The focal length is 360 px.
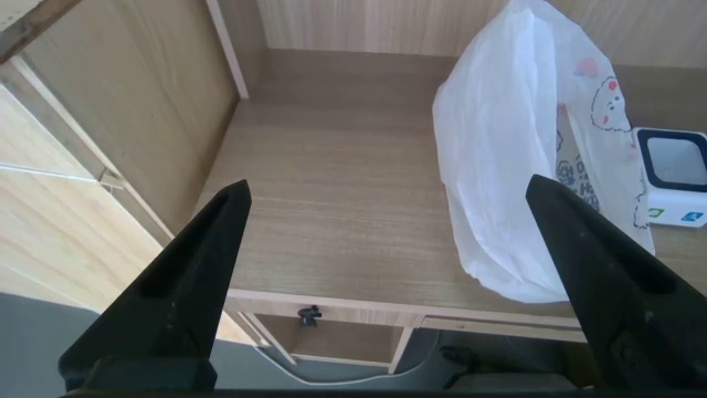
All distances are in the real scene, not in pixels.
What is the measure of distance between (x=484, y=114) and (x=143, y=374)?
0.386m

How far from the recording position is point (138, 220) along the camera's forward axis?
0.450m

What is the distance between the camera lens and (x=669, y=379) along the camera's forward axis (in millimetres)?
70

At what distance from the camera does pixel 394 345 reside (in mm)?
830

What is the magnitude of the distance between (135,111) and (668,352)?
1.534 feet

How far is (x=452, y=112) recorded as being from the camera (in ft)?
1.500

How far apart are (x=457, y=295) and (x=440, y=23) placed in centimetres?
45.5

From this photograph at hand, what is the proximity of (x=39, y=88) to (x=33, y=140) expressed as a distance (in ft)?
0.205

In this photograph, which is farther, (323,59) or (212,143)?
(323,59)

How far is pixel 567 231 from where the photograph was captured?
0.106 meters

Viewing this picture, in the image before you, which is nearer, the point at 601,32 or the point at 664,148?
the point at 664,148

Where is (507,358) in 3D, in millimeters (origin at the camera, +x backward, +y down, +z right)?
(-1049, 430, 455)

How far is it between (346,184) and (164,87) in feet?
0.838

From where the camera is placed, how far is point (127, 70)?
38.6 cm

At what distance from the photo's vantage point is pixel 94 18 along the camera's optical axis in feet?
1.108

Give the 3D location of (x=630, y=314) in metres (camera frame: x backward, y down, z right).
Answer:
(-0.080, 0.023, 0.062)

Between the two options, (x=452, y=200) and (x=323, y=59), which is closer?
(x=452, y=200)

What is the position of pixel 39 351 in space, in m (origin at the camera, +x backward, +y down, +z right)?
(-1.106, 0.423, -0.919)

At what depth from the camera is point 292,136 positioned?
56.1 centimetres

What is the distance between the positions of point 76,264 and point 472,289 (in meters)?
0.663

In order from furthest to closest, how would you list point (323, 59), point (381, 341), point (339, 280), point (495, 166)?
point (381, 341)
point (323, 59)
point (339, 280)
point (495, 166)

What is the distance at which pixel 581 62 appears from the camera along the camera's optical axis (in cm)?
46.5

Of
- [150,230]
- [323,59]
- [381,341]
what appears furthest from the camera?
[381,341]
